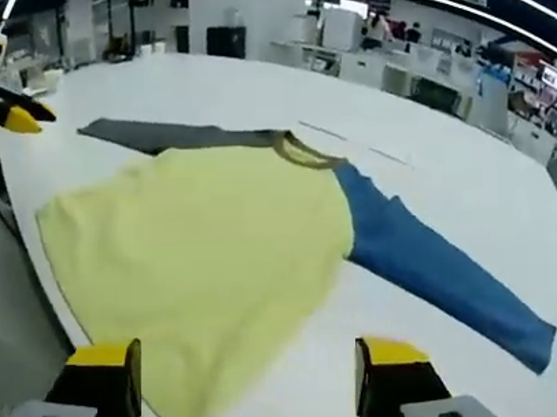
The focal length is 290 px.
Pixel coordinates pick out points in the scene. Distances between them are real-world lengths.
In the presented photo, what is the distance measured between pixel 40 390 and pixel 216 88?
0.868m

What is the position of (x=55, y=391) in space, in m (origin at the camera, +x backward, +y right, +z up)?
(-0.053, -0.064, -0.054)

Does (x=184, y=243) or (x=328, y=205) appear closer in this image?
(x=184, y=243)

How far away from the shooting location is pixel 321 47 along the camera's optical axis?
2324 millimetres

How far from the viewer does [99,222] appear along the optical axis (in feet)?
1.021

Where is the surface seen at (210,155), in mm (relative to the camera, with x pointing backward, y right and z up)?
(-463, -110, 87)

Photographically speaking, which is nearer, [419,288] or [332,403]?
[332,403]

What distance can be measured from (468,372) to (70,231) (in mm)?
470

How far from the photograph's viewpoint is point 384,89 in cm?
229.2

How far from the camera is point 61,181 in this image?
38.3cm

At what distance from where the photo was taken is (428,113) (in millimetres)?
885

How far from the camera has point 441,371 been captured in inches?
8.06

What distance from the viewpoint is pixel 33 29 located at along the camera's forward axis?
3.105 meters

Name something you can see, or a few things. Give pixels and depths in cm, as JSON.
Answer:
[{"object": "blue sleeve", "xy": [438, 277], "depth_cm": 29.0}]

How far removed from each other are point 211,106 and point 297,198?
42.8cm

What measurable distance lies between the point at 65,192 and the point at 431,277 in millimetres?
515

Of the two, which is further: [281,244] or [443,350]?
[281,244]

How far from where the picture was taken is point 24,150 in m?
0.476
